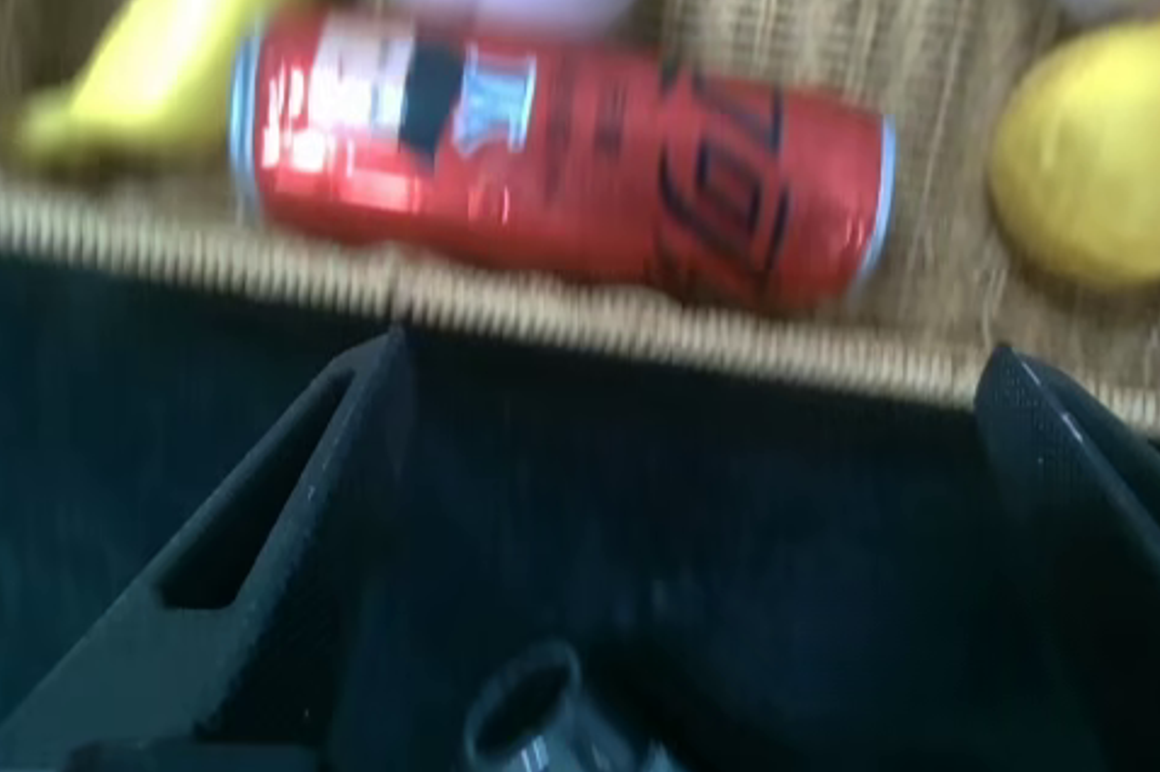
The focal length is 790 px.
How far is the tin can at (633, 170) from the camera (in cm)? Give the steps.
Physical size ≈ 15.0 cm
Edges: (230, 105), (889, 212)
Size in the image = √((889 − 230)² + (212 − 105)²) = 668 px
Distance from the camera = focal length × physical size / size in the image = 790 × 15.0 / 668 = 17.7 cm
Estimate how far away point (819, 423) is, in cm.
24.8
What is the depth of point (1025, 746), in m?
0.263
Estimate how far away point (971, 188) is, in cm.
24.1
